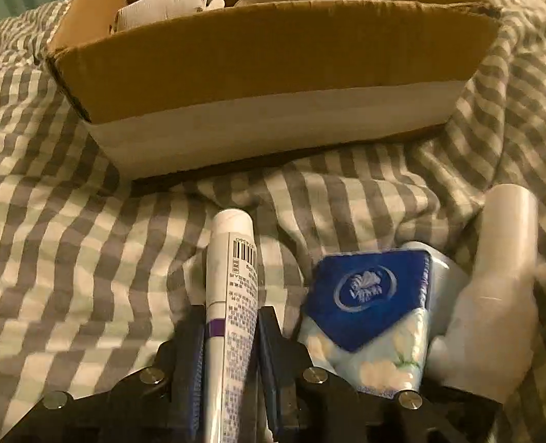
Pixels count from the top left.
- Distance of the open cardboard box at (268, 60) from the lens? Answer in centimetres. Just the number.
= 11.2
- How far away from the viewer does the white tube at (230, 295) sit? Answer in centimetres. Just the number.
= 10.6
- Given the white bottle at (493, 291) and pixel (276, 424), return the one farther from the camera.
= white bottle at (493, 291)
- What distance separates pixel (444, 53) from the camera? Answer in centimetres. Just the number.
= 12.3
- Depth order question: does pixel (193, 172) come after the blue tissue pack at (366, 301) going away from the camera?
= Yes.
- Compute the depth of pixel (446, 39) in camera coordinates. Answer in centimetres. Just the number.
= 11.4
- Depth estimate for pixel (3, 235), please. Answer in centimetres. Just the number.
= 10.3
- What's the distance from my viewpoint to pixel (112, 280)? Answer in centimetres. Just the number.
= 11.4
